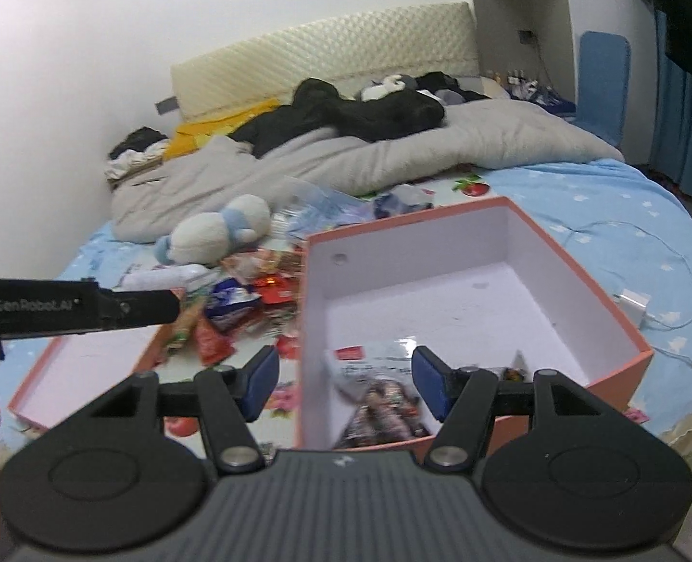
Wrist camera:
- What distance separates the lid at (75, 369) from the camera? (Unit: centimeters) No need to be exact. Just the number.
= 53
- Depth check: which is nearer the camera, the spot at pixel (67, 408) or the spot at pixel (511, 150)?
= spot at pixel (67, 408)
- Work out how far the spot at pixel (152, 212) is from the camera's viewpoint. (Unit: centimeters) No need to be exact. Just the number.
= 94
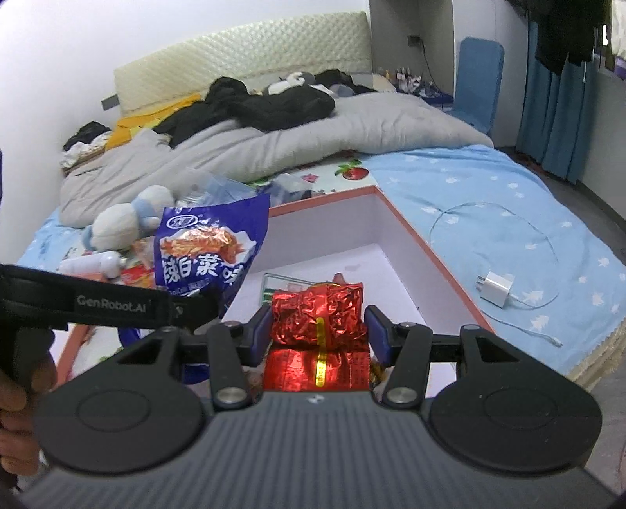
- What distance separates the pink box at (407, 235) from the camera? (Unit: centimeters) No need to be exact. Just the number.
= 37
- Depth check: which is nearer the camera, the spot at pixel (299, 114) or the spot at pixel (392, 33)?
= spot at pixel (299, 114)
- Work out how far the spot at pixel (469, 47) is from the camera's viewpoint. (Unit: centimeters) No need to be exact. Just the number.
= 124
